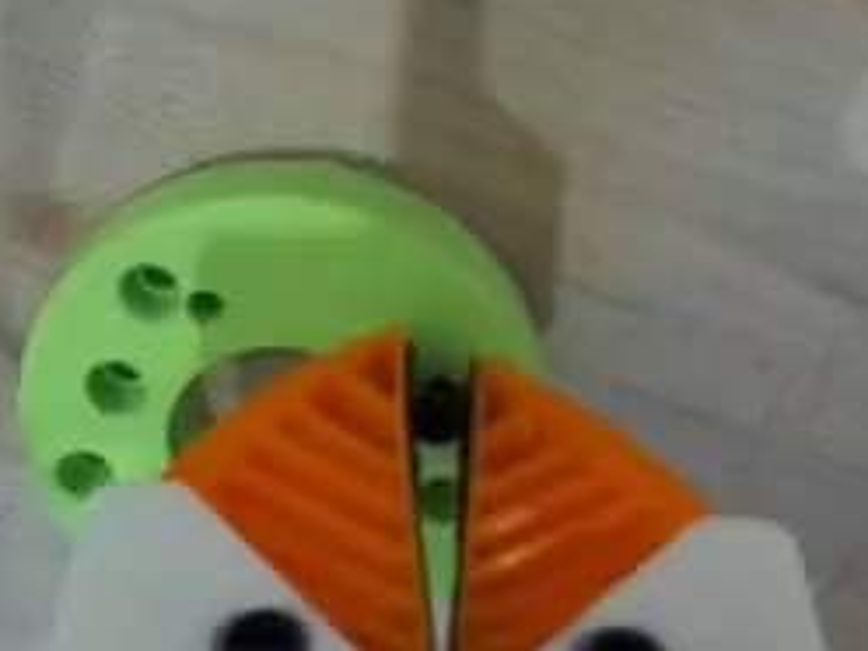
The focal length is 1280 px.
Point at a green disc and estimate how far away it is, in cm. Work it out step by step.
Location: (264, 334)
Edges: (21, 376), (473, 235)
Span in pixels = sqrt((473 - 21)^2 + (376 - 235)^2) = 473 px
Actual span: about 7.6 cm
Depth = focal length * actual span / span in pixels = 1280 * 7.6 / 473 = 20.6 cm
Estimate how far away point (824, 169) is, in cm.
20.9
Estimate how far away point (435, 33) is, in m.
0.199
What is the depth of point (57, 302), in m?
0.201
